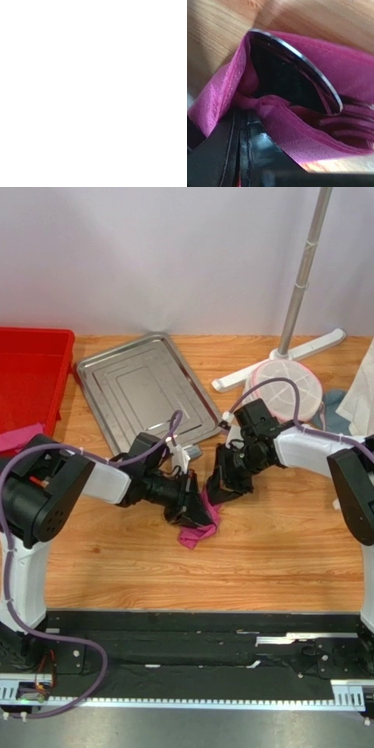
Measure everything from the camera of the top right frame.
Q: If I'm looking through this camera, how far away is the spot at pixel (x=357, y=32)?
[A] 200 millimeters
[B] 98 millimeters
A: [B] 98 millimeters
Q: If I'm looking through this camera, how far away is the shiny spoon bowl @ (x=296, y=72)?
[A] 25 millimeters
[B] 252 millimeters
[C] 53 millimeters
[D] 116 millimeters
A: [D] 116 millimeters
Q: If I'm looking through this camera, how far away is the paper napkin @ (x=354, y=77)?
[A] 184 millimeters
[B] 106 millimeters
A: [B] 106 millimeters
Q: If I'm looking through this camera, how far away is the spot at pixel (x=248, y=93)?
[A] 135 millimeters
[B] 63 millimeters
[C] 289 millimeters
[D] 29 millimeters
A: [A] 135 millimeters
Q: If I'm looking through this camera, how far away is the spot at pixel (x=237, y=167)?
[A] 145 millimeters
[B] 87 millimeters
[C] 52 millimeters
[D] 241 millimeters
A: [B] 87 millimeters
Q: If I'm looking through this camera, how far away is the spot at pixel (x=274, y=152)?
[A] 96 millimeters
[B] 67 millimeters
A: [A] 96 millimeters
